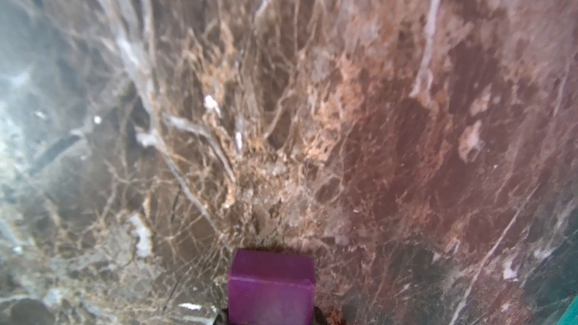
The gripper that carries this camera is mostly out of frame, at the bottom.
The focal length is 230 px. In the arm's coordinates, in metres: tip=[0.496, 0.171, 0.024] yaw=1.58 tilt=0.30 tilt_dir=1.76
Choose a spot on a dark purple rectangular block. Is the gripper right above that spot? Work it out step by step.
Dark purple rectangular block: at (270, 285)
Going straight down, the gripper lands at: (267, 318)
Gap right in the image ≈ -0.003 m
Gap up in the image ≈ 0.028 m
Image right, in the arm's axes = (cos(yaw), sin(yaw)) = (cos(1.58), sin(1.58)) = (-0.009, 1.000)
Image up, in the arm's axes = (-sin(yaw), cos(yaw)) = (-1.000, -0.009)
Move = gap right × image right + gap up × image up = -0.003 × (-0.009, 1.000) + 0.028 × (-1.000, -0.009) = (-0.028, -0.003) m
Goal = tip + move = (0.496, 0.171) + (-0.028, -0.003) = (0.468, 0.168) m
Distance to move = √((-0.028)² + (-0.003)²) = 0.028 m
Lined up (within 0.02 m)? 0.028 ≥ 0.02, so no
